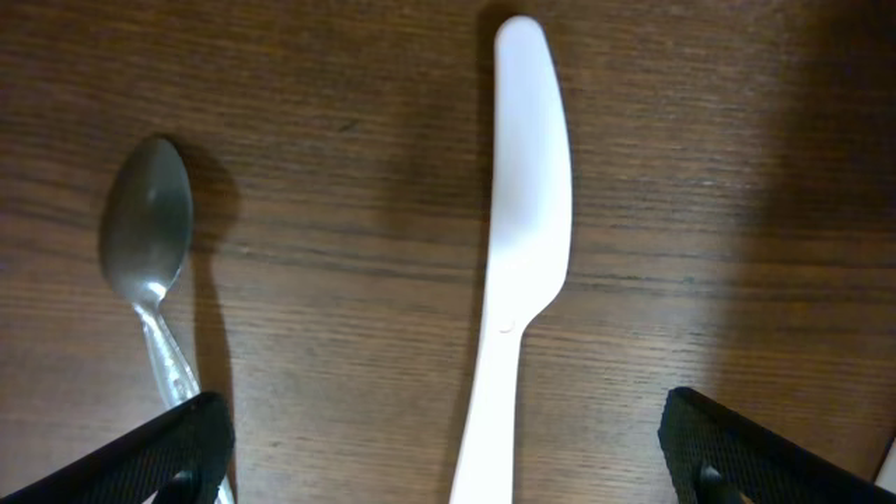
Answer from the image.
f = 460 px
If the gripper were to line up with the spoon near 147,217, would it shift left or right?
Easy: left.
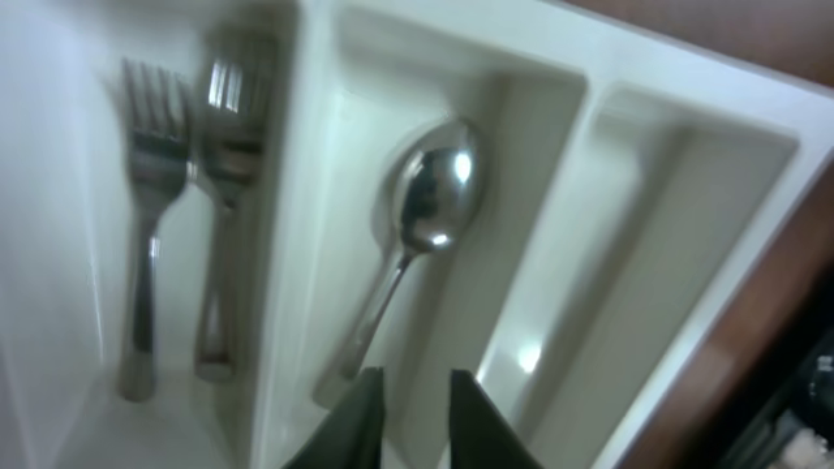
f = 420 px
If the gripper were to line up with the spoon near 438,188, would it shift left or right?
Easy: right.
